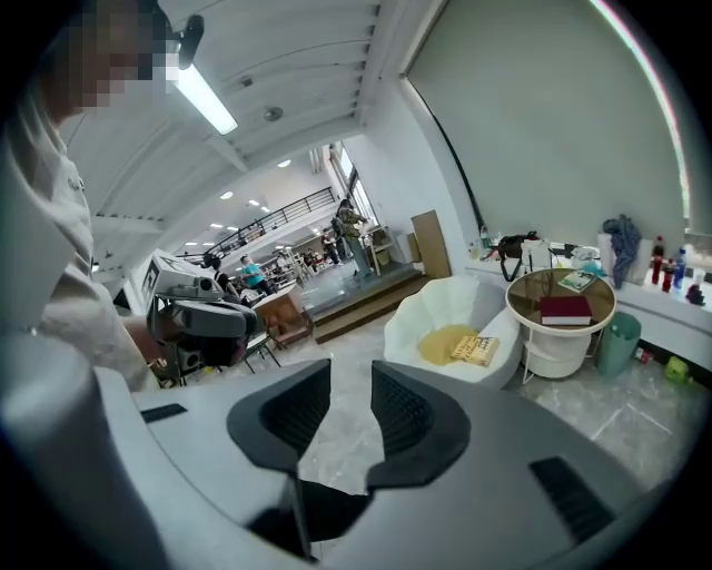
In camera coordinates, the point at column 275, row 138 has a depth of 73.6in.
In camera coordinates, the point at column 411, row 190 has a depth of 82.7in.
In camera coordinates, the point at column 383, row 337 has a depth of 68.5in.
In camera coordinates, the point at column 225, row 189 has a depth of 80.3in.
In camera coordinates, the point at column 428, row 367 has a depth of 33.9in.
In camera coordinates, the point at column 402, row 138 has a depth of 66.0in.
